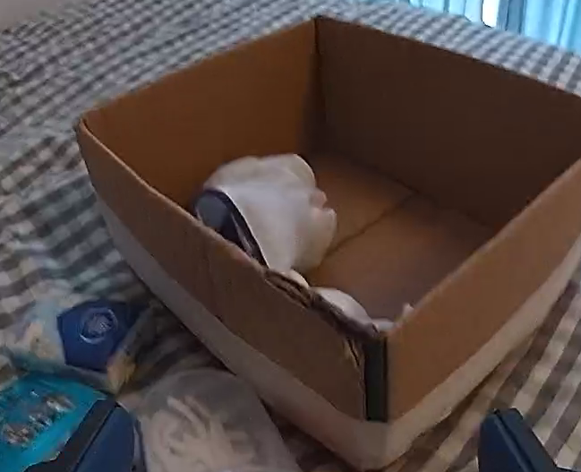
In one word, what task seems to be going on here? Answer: Packing
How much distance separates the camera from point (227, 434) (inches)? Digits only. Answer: 8.1
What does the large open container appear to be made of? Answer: It appears to be made of brown corrugated cardboard.
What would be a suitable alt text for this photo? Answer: An open box with white items inside sits on a checked cloth, with a few packets beside it.
